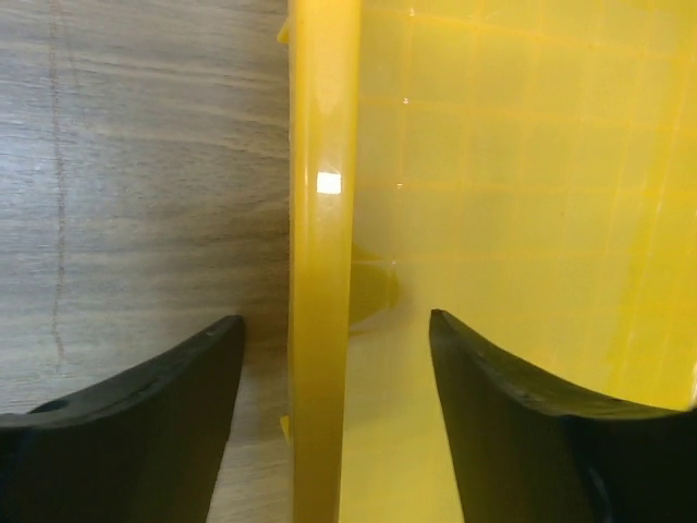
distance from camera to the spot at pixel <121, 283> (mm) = 139
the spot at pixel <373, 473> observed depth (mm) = 191
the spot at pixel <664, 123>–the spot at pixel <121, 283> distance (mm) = 236
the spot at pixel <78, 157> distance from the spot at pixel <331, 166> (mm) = 83
